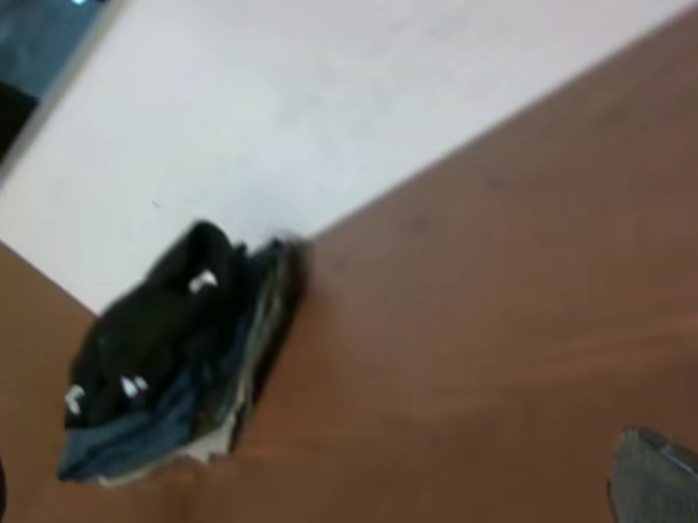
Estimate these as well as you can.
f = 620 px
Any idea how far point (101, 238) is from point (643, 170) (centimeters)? Around 78.7 cm.
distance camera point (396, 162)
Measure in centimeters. Around 68.8 cm.
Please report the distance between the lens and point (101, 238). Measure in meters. Around 0.943 m.
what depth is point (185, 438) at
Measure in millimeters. Around 583 mm.
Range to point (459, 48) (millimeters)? Around 577 mm.
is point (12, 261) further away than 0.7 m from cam Yes.
